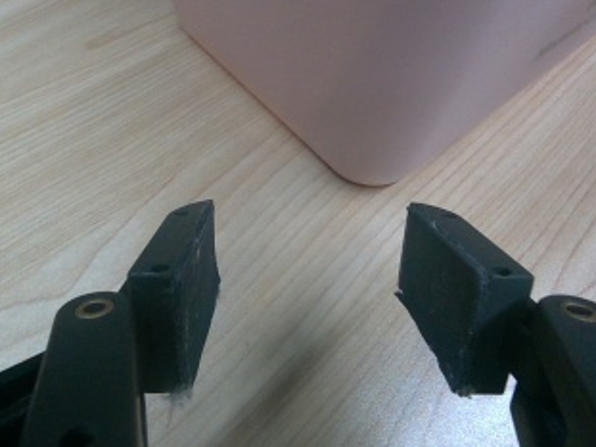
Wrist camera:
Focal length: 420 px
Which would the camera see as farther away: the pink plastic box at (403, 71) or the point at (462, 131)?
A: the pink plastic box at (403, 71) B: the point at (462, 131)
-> B
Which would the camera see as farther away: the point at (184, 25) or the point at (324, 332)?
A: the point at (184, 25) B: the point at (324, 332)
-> A
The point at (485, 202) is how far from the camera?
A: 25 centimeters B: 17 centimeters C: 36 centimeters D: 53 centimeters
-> B
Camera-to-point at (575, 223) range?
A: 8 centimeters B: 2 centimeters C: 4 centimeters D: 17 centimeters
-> D
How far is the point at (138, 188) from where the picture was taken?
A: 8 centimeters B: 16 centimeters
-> B
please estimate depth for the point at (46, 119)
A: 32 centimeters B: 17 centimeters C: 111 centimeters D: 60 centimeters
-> B
